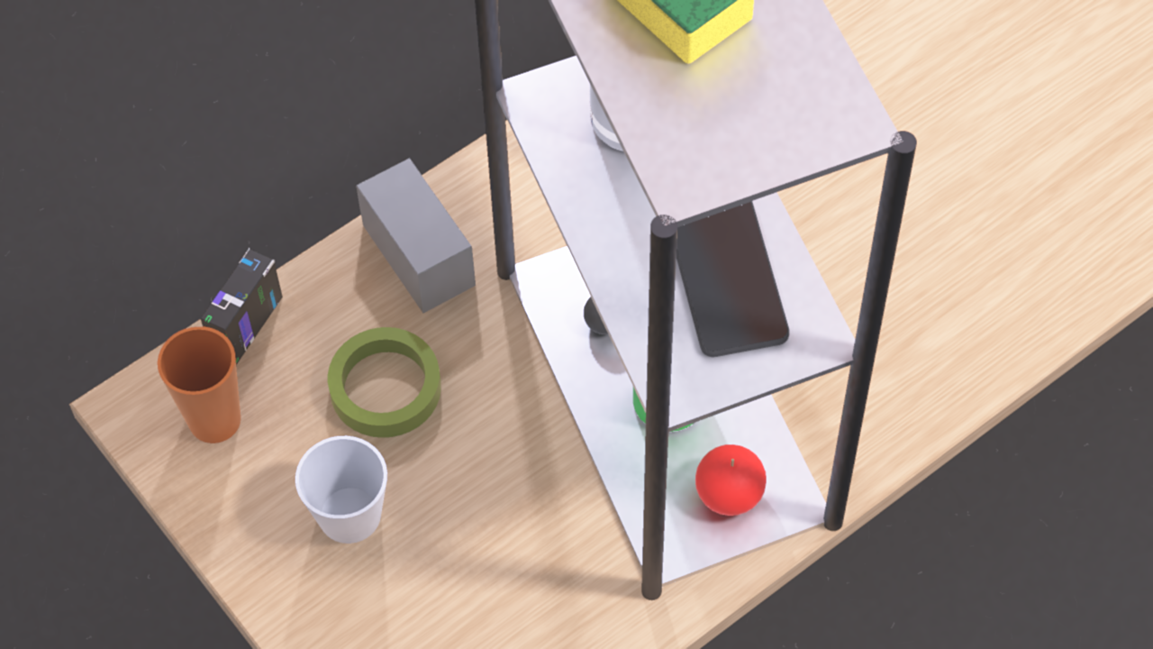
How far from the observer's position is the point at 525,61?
3.141 m

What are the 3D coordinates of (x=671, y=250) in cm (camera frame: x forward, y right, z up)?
(158.8, 6.3, 4.9)

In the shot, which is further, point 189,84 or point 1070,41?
point 189,84

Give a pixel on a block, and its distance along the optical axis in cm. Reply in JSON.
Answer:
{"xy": [416, 235], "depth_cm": 219.7}

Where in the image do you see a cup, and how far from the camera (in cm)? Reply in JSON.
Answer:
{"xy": [200, 371], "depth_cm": 215.4}

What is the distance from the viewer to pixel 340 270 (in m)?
2.262

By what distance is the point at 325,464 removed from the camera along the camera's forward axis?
6.913 ft

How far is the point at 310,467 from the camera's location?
209.1 centimetres

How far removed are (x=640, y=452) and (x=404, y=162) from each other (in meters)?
0.354

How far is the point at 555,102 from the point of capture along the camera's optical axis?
198.6cm

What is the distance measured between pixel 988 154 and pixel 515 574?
631 millimetres

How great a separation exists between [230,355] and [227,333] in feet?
0.194

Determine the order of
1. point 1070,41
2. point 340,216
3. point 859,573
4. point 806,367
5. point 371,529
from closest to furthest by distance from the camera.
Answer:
point 806,367 → point 371,529 → point 1070,41 → point 859,573 → point 340,216

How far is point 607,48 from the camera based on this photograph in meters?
1.648

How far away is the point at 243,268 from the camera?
2185 mm

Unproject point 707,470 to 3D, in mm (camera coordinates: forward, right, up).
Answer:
(2087, 114, -127)

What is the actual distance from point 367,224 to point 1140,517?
1062mm

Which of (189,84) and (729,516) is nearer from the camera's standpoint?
(729,516)

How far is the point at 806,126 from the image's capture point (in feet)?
5.294
